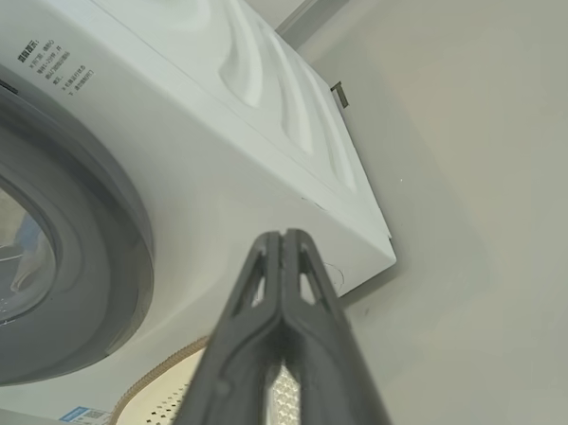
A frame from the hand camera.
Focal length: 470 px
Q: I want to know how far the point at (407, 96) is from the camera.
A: The camera is separated from the point at (407, 96) by 780mm.
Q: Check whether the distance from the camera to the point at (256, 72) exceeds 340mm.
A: Yes.
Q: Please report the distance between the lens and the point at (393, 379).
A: The distance between the lens and the point at (393, 379) is 550mm.
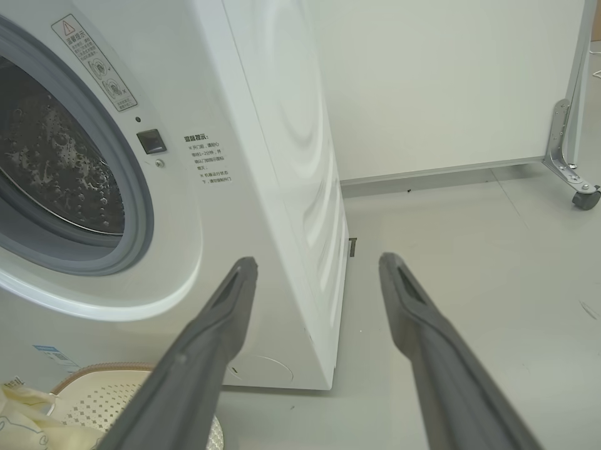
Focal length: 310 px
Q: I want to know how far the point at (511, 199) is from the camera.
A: The camera is separated from the point at (511, 199) by 880mm.
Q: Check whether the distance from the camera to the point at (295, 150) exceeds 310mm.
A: Yes.
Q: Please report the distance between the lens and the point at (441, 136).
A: The distance between the lens and the point at (441, 136) is 873mm.
